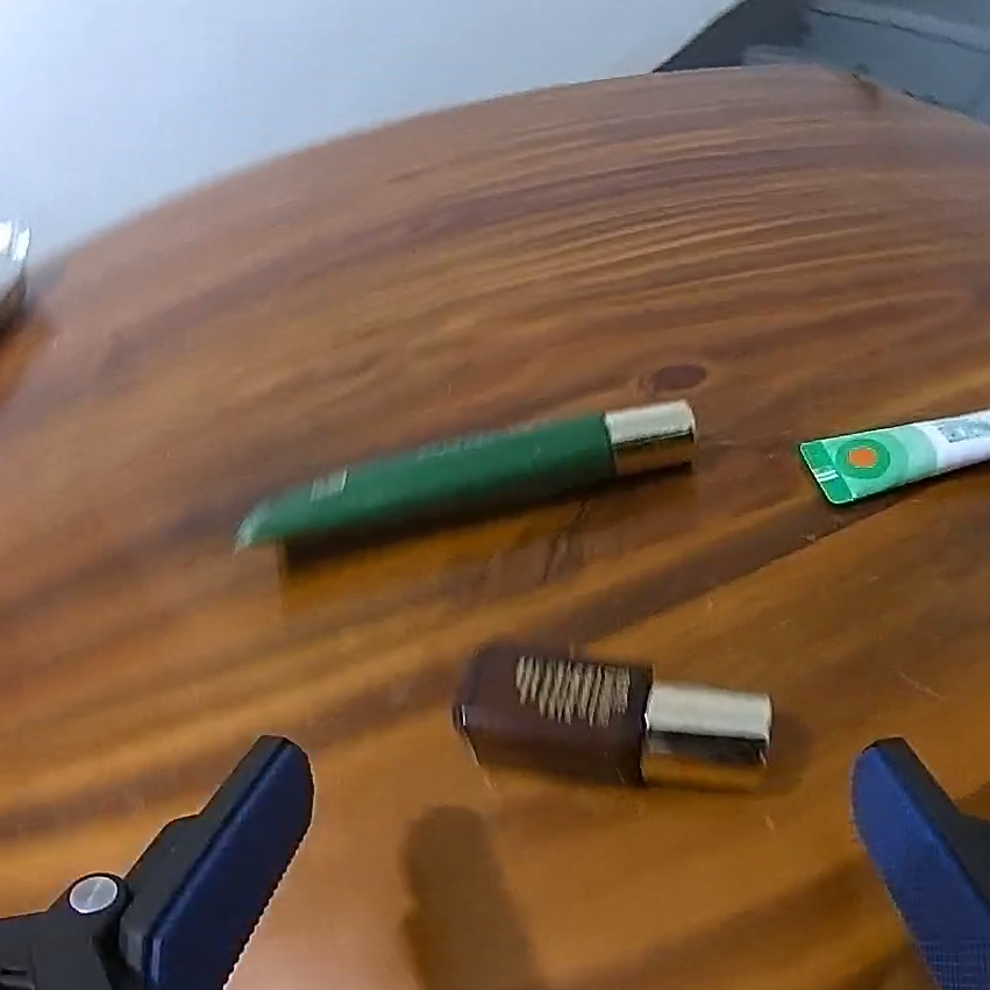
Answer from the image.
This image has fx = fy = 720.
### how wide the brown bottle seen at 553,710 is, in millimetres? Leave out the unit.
23

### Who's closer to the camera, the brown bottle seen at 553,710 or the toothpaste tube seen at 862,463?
brown bottle

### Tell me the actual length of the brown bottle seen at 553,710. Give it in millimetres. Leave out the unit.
59

